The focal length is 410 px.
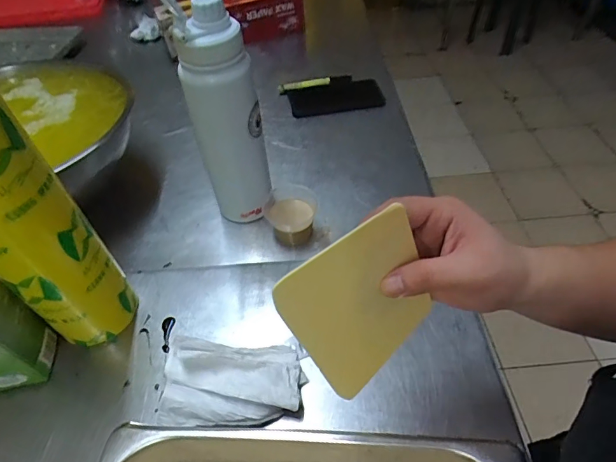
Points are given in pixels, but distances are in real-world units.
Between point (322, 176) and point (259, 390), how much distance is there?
13.91 inches

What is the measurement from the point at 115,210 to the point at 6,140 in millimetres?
305

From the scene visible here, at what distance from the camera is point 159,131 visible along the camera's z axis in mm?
737

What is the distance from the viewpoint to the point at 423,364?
1.379 feet

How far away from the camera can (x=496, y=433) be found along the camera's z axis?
0.384m

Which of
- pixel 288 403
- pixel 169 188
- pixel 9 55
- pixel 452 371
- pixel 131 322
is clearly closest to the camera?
pixel 288 403

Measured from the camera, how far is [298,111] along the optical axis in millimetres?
751

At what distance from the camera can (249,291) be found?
491 mm

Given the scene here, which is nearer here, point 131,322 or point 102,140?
point 131,322

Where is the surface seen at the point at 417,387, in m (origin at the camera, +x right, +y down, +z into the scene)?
(0.107, 0.154, 0.405)

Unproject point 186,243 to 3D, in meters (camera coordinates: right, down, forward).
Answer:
(-0.163, 0.017, 0.554)

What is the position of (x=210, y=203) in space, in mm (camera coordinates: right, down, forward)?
(-144, -40, 609)

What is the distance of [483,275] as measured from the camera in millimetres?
241

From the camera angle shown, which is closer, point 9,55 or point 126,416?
point 126,416

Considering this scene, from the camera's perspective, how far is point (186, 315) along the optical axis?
47.1cm

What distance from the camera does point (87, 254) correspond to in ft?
1.273

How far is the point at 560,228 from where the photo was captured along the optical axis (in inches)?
78.12

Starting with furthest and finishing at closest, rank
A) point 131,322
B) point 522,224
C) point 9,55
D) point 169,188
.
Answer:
point 522,224 > point 9,55 > point 169,188 > point 131,322

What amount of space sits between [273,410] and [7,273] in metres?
0.262

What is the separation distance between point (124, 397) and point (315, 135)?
0.491m

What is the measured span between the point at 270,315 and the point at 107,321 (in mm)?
175

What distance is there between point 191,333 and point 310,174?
30.7 centimetres

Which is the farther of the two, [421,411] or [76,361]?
[76,361]
